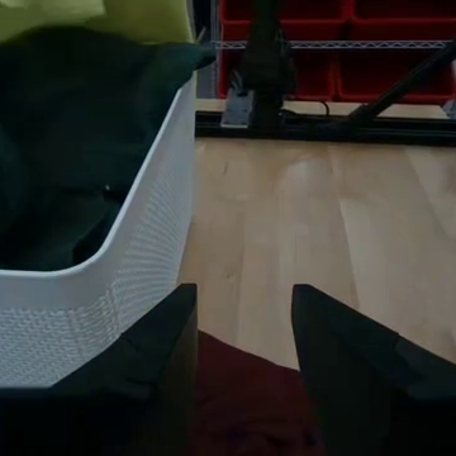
### Sorting the image centre and the cloth at (13,138) by x ascending, which comes first, the centre or the object?
the object

### Hit the cloth at (13,138) sideways toward the farthest side edge of the frame. Which way is that, left or right?
right

